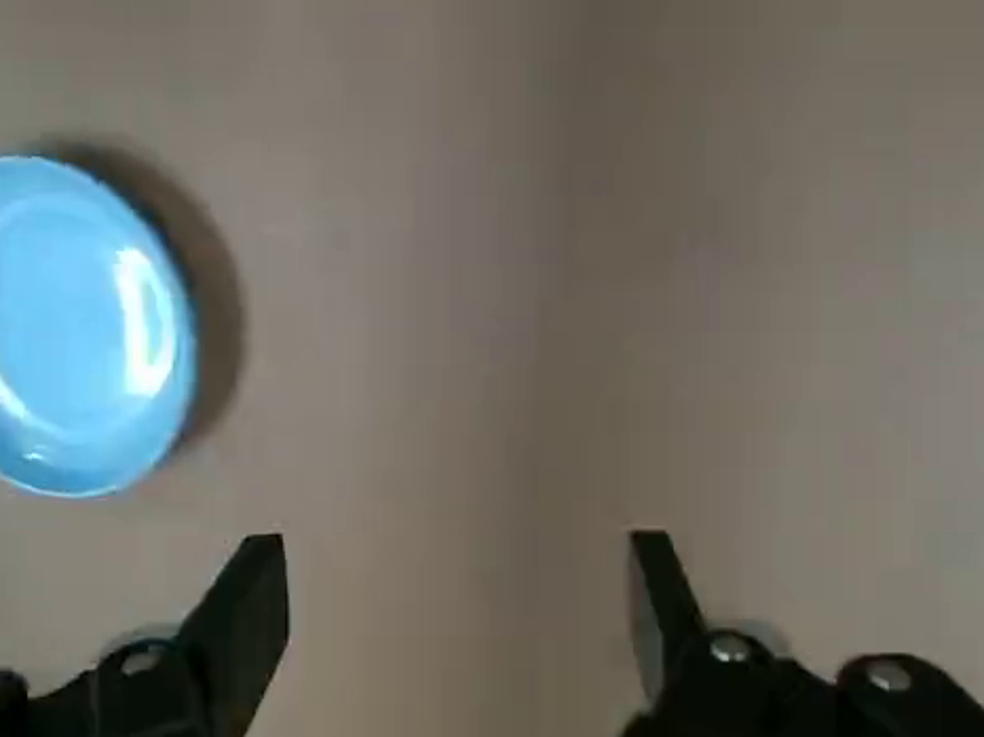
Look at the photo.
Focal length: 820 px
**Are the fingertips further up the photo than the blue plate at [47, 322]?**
No.

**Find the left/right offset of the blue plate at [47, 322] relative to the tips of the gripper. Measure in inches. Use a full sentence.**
Compared with the fingertips, the blue plate sits off to the side by 10.8 inches left.

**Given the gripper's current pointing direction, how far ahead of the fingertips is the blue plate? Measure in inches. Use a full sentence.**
Ignoring sideways offset, the blue plate is ahead of the fingertips along the gripper's axis by 13.4 inches.

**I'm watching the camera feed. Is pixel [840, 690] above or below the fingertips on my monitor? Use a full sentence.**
Pixel [840, 690] appears below the fingertips in the picture.

